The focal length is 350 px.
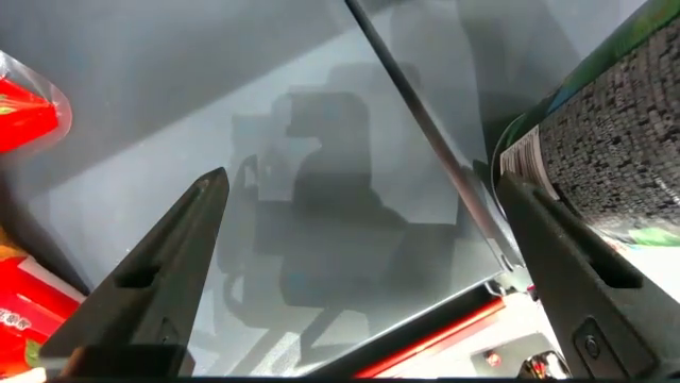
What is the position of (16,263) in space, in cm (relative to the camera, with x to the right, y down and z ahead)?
(-13.7, 2.6, 14.6)

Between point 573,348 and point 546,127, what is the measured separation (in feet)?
0.213

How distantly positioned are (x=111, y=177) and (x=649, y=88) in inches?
8.34

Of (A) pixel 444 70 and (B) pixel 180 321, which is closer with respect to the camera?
(B) pixel 180 321

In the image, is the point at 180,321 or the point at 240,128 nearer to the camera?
the point at 180,321

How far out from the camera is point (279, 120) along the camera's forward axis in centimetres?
17.6

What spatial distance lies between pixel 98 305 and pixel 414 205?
0.125 m

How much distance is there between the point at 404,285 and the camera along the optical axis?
15.6 cm

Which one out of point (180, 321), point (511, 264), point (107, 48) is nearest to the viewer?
point (180, 321)

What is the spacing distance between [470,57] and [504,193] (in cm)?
8.2

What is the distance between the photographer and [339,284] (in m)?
0.158

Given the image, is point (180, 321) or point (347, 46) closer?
point (180, 321)

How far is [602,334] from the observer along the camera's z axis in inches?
2.98

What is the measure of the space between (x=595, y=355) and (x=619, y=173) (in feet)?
0.144

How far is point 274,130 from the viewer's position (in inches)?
6.89

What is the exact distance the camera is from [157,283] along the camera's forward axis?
0.079 metres

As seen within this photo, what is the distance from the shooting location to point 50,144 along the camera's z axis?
186mm

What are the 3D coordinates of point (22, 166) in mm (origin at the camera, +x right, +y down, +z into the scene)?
(-169, -18, 184)

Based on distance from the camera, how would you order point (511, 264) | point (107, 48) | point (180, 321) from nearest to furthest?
1. point (180, 321)
2. point (511, 264)
3. point (107, 48)

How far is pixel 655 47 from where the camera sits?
0.071 m

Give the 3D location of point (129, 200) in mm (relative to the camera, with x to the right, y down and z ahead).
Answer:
(-107, 0, 175)

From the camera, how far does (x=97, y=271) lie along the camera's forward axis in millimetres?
170

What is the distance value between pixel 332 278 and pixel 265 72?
0.110 metres
